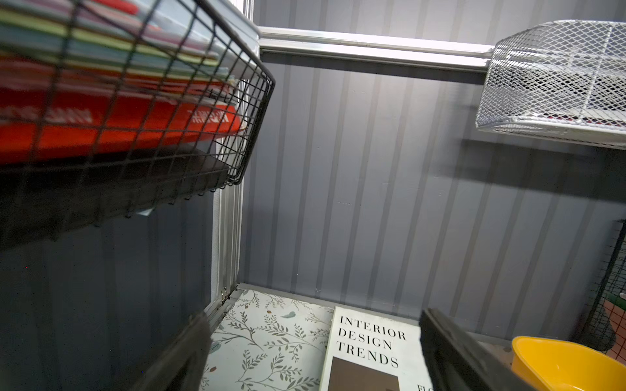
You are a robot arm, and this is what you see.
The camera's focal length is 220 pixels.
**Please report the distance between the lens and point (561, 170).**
0.377 m

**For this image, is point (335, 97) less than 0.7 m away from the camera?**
Yes

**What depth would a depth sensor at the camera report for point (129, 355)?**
0.270 m

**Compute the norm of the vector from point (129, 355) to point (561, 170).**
0.702 m

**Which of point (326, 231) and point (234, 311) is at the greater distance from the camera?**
Point (326, 231)

